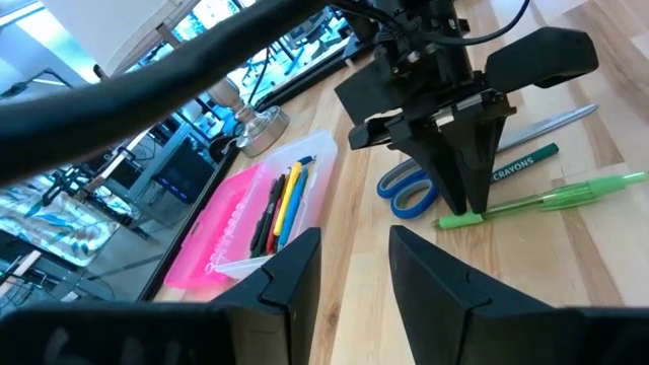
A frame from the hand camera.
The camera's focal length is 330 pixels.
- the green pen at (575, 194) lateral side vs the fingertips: Right
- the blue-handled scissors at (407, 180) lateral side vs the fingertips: Right
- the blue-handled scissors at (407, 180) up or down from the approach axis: Down
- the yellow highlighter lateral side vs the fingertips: Left
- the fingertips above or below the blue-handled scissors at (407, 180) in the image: Below
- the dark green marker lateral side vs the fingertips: Right
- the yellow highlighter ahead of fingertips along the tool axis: 36.9 cm
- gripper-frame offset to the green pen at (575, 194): 16.1 cm right; 2.6 cm down; 11.3 cm forward
